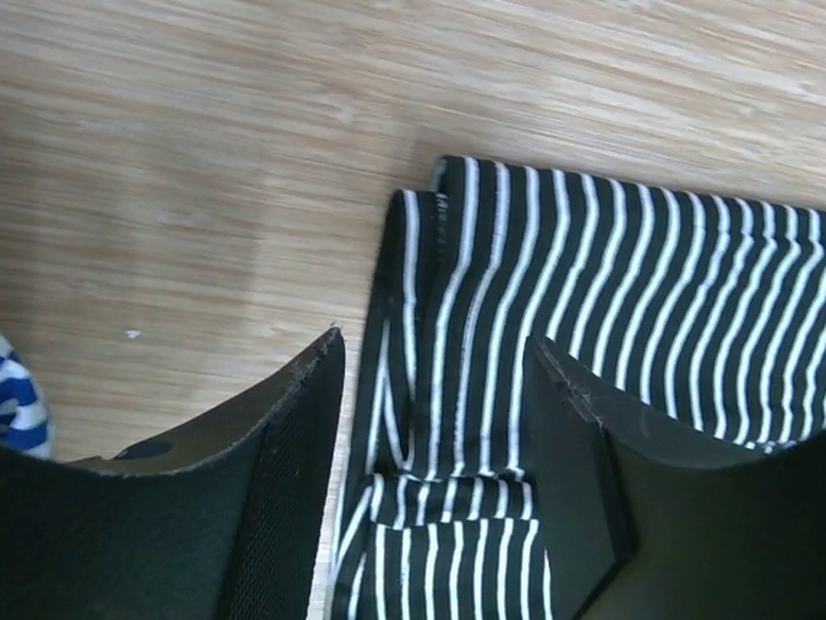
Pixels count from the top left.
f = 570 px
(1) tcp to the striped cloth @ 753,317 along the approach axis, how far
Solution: Close to 0.041 m.
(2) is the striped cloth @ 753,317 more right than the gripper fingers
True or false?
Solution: true
